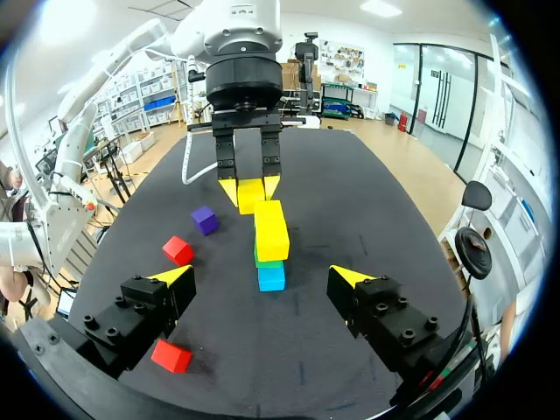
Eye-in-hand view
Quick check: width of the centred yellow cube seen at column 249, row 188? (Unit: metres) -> 0.031
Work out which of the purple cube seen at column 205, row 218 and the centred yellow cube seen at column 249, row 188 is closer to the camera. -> centred yellow cube
